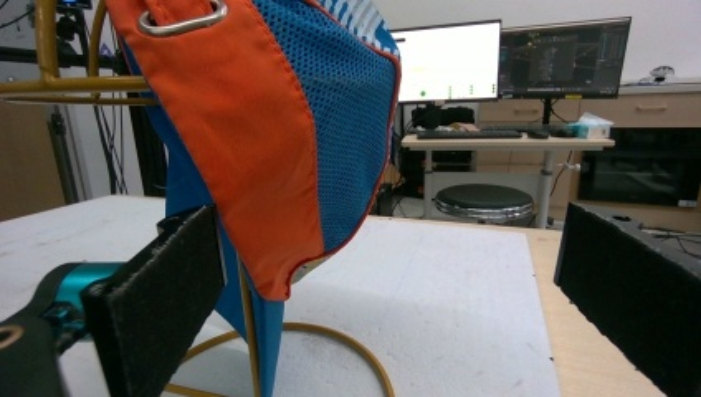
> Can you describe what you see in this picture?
An orange and blue fabric item with a mesh panel hangs on a gold-coloured wire stand between my black gripper fingers, with a desk, a stool and two monitors in the background.
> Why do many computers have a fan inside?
The fan moves air over the hot parts to keep them from overheating.
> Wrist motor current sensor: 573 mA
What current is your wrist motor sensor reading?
My wrist motor current sensor reads 573 mA.
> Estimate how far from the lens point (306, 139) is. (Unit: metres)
Measured from the camera, point (306, 139) is 0.11 meters away.
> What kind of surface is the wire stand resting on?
It is resting on a white tabletop.
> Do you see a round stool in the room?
Yes, there is one.
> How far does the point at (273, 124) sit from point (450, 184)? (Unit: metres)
As the crow flies, point (450, 184) to the point at (273, 124) is 1.90 meters.
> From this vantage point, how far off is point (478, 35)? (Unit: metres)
The scene depth at point (478, 35) is 1.65 meters.
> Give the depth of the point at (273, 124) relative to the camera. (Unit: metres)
Seen from the camera, the point at (273, 124) lies at a depth of 0.10 meters.
